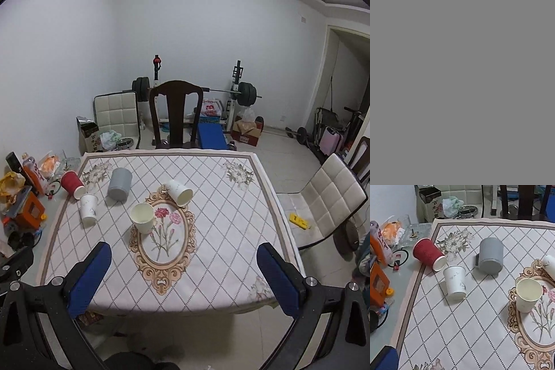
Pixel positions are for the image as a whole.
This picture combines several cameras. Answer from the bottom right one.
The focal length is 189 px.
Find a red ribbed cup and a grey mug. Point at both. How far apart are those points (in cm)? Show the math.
Red ribbed cup: at (429, 254), depth ≈ 62.7 cm
Grey mug: at (490, 254), depth ≈ 58.8 cm
Offset in the image plane ≈ 20.8 cm
Depth offset = 62.7 - 58.8 = 3.9 cm
Total distance = √(offset in the image plane² + depth offset²) = √(20.8² + 3.9²) = 21.2 cm
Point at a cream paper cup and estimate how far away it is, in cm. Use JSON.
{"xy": [527, 295], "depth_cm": 49.0}
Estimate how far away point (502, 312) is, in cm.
56.0
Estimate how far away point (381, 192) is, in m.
0.755
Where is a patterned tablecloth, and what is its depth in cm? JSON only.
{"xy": [474, 335], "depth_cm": 52.4}
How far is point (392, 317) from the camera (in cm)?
57.9
